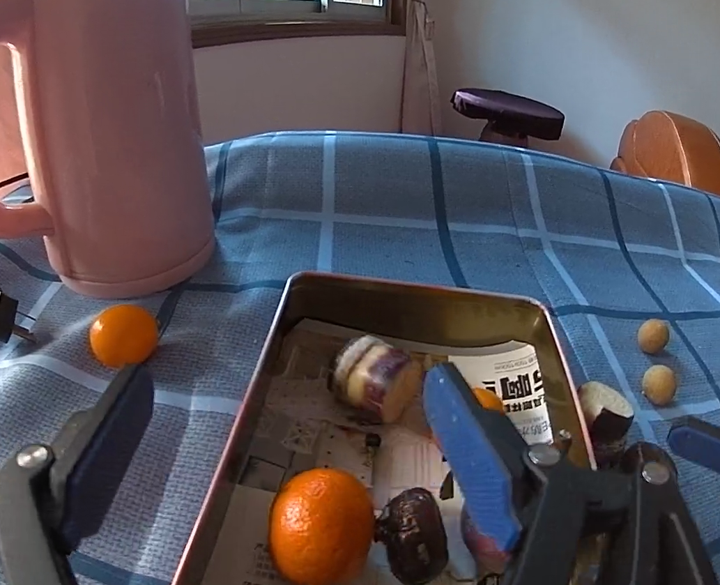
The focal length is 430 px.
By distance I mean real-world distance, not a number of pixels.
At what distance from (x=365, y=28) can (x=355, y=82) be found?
27.2cm

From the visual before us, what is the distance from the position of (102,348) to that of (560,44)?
2622 mm

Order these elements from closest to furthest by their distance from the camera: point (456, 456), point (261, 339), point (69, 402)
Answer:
point (456, 456) → point (69, 402) → point (261, 339)

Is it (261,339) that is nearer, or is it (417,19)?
(261,339)

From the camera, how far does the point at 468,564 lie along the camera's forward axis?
0.153 meters

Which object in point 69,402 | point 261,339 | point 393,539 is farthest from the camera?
point 261,339

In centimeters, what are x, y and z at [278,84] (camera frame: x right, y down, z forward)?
(-27.3, -73.9, 137.0)

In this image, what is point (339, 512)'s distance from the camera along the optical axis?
13.1 centimetres

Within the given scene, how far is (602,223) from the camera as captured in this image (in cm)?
39.9

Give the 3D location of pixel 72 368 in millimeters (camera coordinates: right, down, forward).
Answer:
(-160, 47, 200)

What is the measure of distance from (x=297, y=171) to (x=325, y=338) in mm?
193

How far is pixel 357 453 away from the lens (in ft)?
0.648

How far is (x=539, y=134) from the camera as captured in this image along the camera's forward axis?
1.885 meters

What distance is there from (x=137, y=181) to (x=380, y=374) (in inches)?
7.52

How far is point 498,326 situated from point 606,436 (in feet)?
0.309

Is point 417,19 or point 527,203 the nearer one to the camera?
point 527,203

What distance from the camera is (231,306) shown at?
0.273 meters

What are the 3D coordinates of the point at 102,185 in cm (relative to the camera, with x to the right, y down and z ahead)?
(-16.0, -6.6, 22.6)

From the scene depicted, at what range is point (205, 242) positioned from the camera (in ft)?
1.013

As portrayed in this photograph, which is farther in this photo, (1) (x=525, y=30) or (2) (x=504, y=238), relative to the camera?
(1) (x=525, y=30)

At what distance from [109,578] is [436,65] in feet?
8.998

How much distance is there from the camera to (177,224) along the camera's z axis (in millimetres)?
277

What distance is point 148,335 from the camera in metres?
0.220
